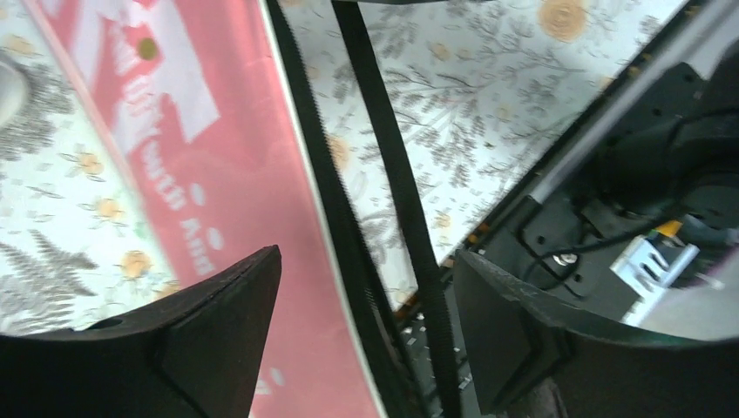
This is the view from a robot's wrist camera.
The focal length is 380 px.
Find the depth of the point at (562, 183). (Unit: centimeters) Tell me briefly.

Measured from the camera, the point at (562, 183) is 28.6 cm away.

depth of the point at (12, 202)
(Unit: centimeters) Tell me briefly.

Seen from the camera, the point at (12, 202) lies at a depth of 25.3 cm.

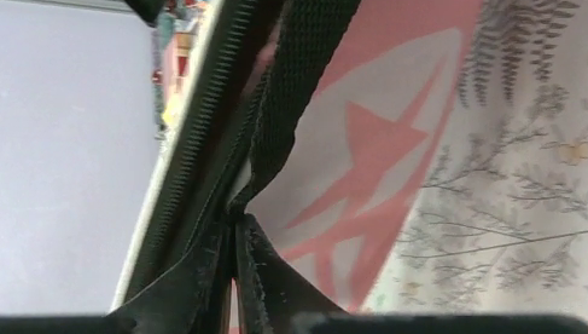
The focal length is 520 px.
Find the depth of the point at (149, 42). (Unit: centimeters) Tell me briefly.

Measured from the camera, the point at (149, 42) is 100.2 cm away.

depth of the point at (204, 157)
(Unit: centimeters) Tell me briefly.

Seen from the camera, the point at (204, 157) lies at a depth of 12.2 cm.

